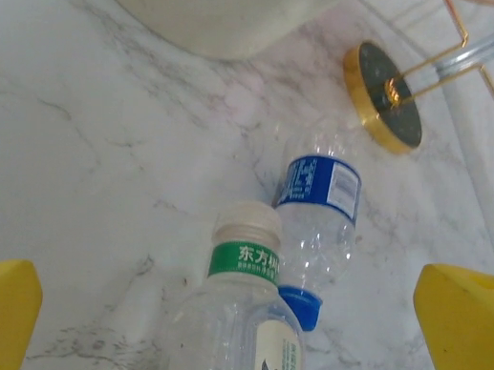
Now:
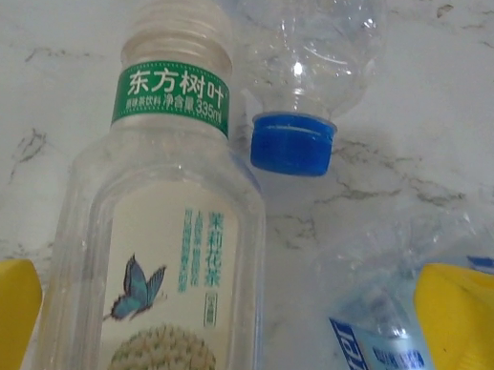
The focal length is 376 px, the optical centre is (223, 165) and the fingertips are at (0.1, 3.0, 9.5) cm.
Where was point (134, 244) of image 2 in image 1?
[265, 353]
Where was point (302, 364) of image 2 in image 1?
out of view
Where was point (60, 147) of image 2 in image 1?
[161, 270]
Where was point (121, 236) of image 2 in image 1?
[260, 347]
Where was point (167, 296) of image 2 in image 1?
out of view
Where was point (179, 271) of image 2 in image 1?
out of view
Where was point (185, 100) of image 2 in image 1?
[271, 272]
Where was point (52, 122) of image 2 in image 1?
[159, 252]
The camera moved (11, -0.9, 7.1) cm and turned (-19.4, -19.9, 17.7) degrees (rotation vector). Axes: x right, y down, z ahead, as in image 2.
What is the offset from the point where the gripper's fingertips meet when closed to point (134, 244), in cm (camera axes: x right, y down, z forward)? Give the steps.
Match in image 1: (265, 353)
Lens distortion: small
With the camera's turn undone = (265, 353) rotated by (19.4, 19.9, -17.7) degrees = (435, 184)
Parallax in x = 435 - 134 = 301 px
Pixels from centre = 435 - 223 = 212 px
Depth = (focal length * move right - pixels from centre * move ahead) / parallax = (376 * 11 - 212 * 7.1) / 301 = (4136 - 1505.2) / 301 = 2630.8 / 301 = 8.7 cm
Right of the camera = (x - centre x) * depth / focal length = (134 - 223) * 8.7 / 376 = -2.1 cm
Down from the camera = (y - centre y) * depth / focal length = (244 - 165) * 8.7 / 376 = 1.8 cm
From the fingertips = (right, down, depth) - fingertips = (-2.1, 1.8, 8.7) - (0.1, 3.0, 9.5) = (-2.2, -1.2, -0.8) cm
Is that point where the fingertips would close? maybe
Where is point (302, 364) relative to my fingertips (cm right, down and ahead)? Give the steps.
Match in image 1: out of view, so can't triangulate
Estimated depth ~ 15.2 cm
Right of the camera ~ 3.2 cm
Down from the camera ~ 8.2 cm
From the fingertips = (right, down, depth) - fingertips = (3.2, 8.2, 15.2) - (0.1, 3.0, 9.5) = (3.1, 5.2, 5.7) cm
Is that point where the fingertips would close? no
